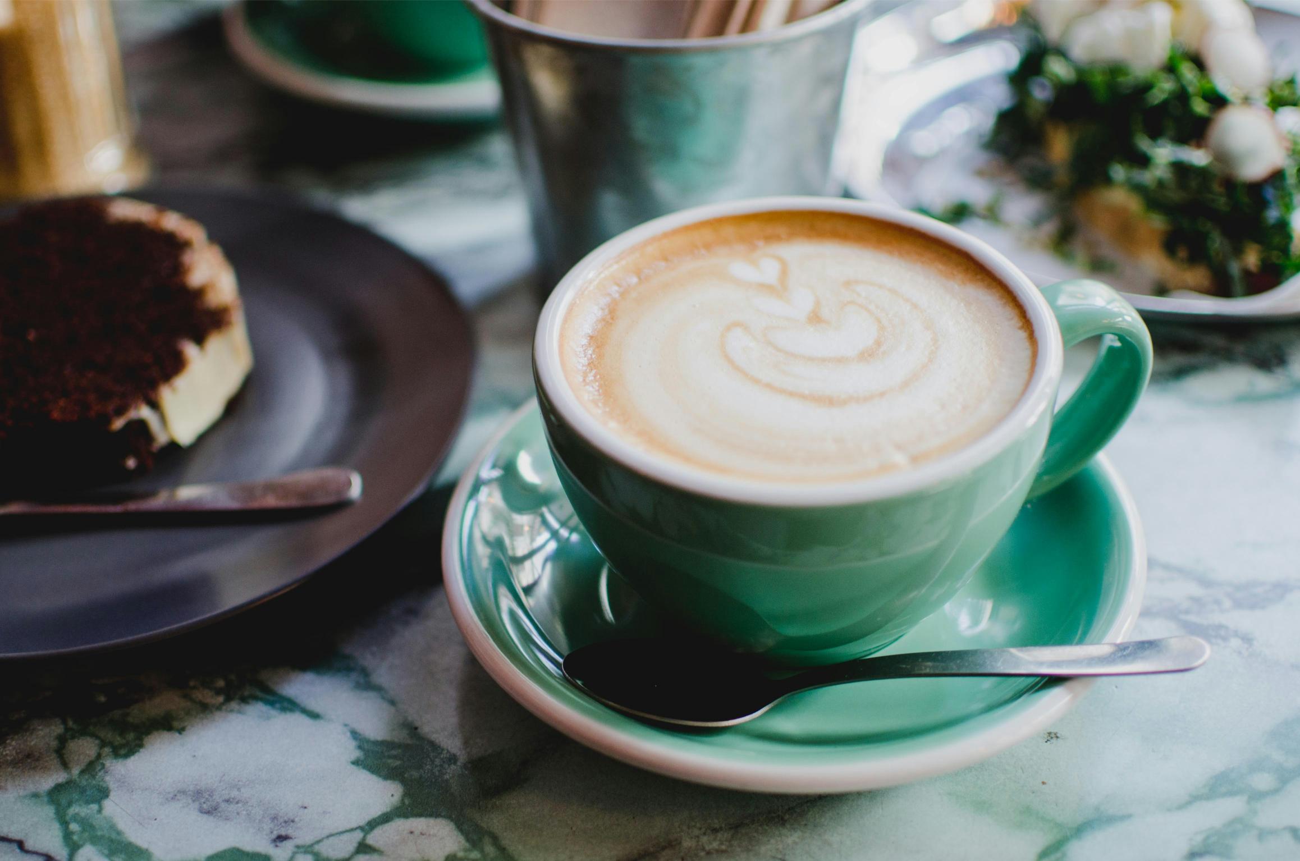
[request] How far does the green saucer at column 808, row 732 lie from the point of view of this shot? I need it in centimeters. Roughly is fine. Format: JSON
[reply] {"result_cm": 31}
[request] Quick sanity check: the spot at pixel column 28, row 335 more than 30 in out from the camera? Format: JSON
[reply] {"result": false}
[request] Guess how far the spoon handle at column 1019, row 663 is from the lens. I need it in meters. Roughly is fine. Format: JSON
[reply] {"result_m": 0.30}
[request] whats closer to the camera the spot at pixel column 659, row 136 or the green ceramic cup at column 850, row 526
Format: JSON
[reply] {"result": "green ceramic cup at column 850, row 526"}
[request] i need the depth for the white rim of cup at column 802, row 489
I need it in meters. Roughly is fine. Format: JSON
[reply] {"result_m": 0.29}
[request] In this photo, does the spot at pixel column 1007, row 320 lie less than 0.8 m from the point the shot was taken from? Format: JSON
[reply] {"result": true}
